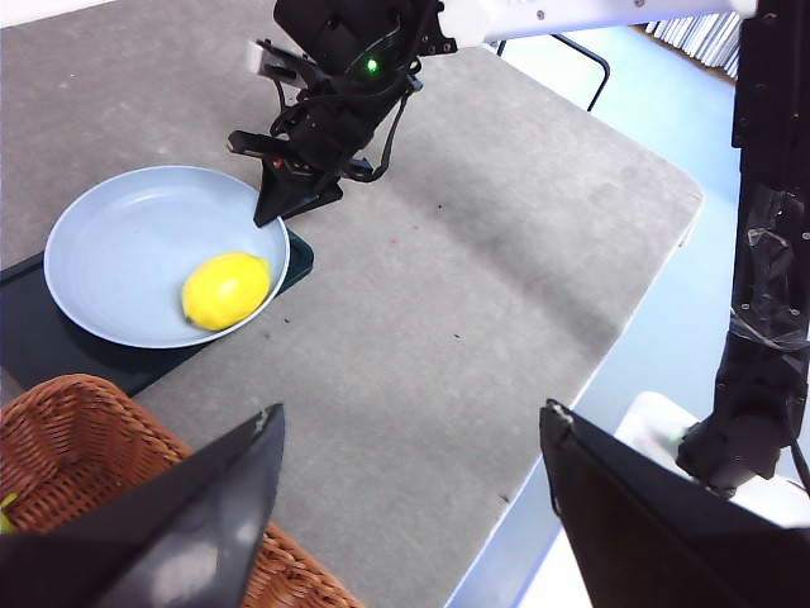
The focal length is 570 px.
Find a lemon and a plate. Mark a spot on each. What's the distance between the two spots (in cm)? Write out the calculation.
Lemon: at (229, 285), depth ~ 48.1 cm
Plate: at (124, 246), depth ~ 54.7 cm
Gap in the image plane ~ 12.6 cm
Depth gap = 54.7 - 48.1 = 6.6 cm
Total distance = sqrt(gap in the image plane**2 + depth gap**2) = sqrt(12.6**2 + 6.6**2) = 14.2 cm
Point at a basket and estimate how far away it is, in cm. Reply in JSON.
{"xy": [80, 442], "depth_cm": 41.0}
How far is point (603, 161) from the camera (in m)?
0.860
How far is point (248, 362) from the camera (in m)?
0.509
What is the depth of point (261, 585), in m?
0.371
